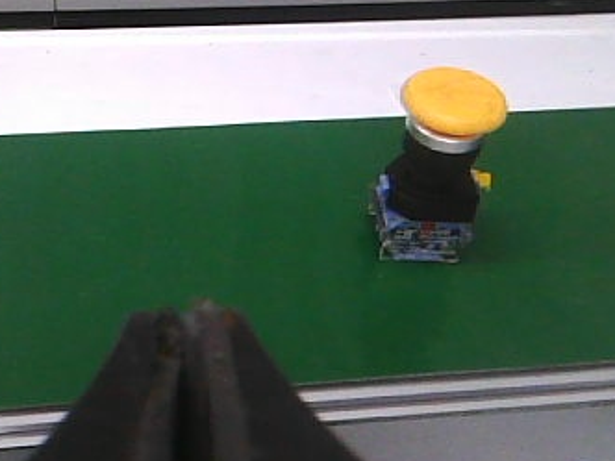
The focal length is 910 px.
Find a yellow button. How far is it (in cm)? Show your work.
Position in the image: (449, 100)
Opposite edges: (402, 101), (504, 101)
Size in the image = 504 − 402 = 102 px
Physical size ≈ 3.5 cm
Depth = focal length × physical size / size in the image = 910 × 3.5 / 102 = 31.2 cm
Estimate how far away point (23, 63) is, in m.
0.577
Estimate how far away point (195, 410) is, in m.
0.098
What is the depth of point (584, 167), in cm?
41.5
